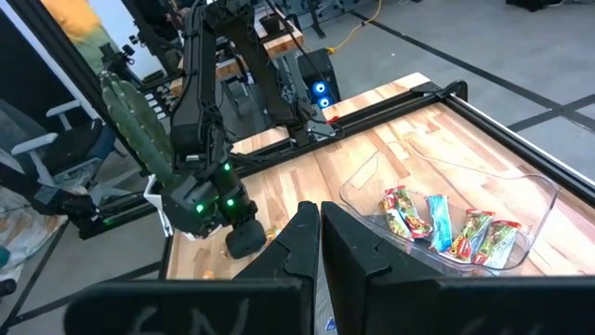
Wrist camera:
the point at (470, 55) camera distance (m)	2.64
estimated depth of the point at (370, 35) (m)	3.77
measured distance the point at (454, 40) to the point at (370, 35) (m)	1.10
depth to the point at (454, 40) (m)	2.95
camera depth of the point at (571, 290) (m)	0.04
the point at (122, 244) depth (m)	2.14
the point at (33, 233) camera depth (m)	2.42
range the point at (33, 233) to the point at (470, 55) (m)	3.96
